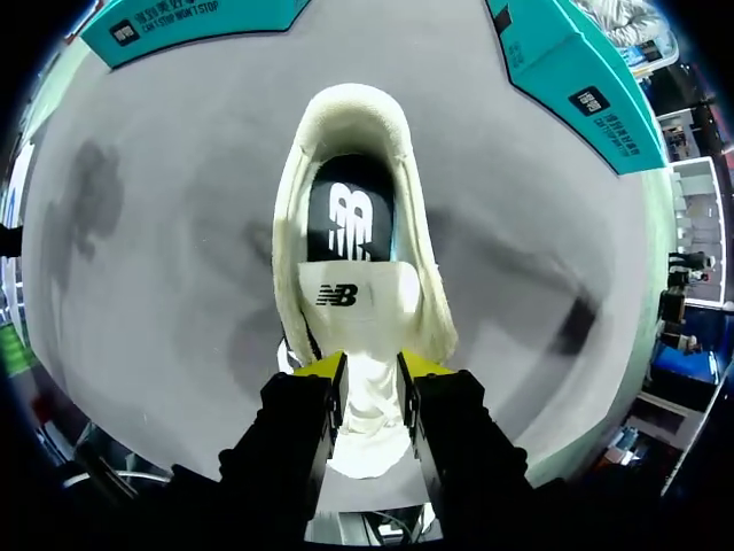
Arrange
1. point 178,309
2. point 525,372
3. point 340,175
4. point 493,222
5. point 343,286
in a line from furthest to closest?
point 525,372, point 493,222, point 178,309, point 340,175, point 343,286

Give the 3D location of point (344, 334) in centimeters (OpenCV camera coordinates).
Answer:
(-1.3, 3.3, 11.2)

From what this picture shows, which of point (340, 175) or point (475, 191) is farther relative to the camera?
point (475, 191)

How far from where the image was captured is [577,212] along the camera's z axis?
25.2 cm

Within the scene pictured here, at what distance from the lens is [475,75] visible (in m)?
0.213

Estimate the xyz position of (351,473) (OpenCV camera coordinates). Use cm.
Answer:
(-1.8, 18.4, 15.5)

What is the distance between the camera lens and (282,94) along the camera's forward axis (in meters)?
0.178

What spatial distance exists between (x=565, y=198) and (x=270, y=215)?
1.173 ft

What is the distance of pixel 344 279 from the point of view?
111 mm

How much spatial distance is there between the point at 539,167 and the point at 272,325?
0.344m

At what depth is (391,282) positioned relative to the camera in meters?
0.112

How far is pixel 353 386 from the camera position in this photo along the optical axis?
0.120 meters

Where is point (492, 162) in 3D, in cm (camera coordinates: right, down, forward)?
(12.8, -10.9, 22.0)

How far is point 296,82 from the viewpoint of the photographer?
18.0 cm

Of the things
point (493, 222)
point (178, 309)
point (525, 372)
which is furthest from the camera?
point (525, 372)

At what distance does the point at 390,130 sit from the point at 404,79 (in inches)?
6.98

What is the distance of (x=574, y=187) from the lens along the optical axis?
24.9 centimetres

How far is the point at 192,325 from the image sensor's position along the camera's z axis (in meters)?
0.174

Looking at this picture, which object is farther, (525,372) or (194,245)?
(525,372)

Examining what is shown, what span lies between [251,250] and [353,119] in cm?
14.1

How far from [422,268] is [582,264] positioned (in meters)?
0.315

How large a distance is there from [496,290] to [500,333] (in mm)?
49

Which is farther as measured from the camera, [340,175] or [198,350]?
[198,350]
